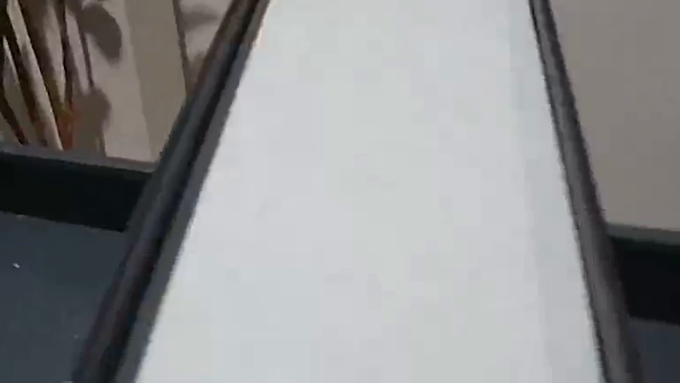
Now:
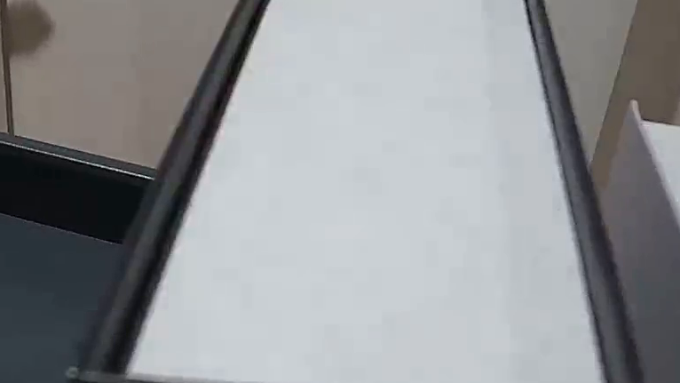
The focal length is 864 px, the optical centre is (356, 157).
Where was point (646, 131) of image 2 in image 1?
out of view
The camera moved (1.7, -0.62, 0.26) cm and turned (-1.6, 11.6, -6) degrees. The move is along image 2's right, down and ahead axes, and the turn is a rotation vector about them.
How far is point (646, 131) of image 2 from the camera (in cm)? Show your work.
In image 1: out of view, so can't triangulate
Depth by eye ≈ 22.3 cm
